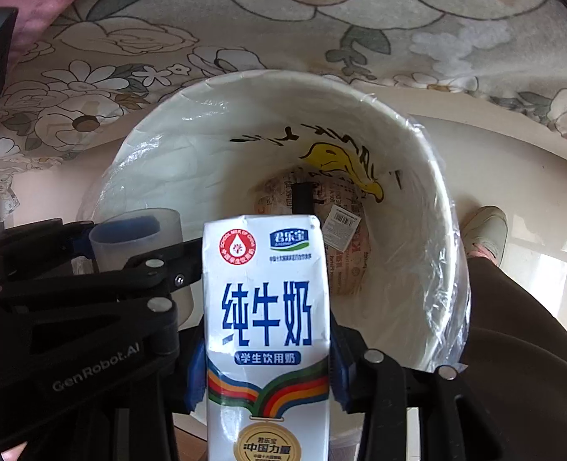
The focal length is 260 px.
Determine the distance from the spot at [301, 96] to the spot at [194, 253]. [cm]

About 10.3 cm, straight-line.

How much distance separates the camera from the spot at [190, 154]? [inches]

It's 7.9 in away.

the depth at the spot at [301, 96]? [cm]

Close to 13.2 cm.

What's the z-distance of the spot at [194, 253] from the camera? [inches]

Depth: 4.2 in.

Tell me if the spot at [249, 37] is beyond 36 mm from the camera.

yes

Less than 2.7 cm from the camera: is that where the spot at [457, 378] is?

no

